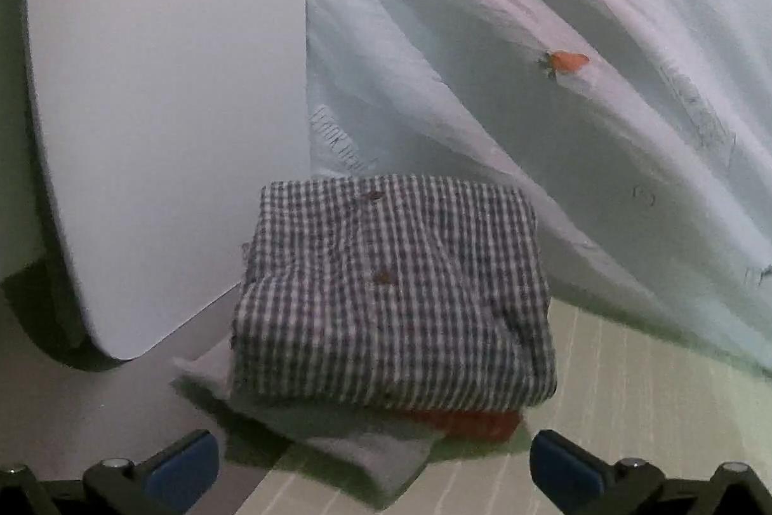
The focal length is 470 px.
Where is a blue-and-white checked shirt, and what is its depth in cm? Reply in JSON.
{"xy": [394, 299], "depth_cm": 31.9}
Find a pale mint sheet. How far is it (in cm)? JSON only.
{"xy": [629, 70], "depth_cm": 40.3}
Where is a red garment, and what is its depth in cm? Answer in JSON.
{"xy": [477, 423], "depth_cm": 34.5}
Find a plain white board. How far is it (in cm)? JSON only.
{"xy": [166, 70], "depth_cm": 35.3}
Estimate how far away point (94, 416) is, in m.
0.33
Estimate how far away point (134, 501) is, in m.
0.07
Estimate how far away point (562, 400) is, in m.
0.41
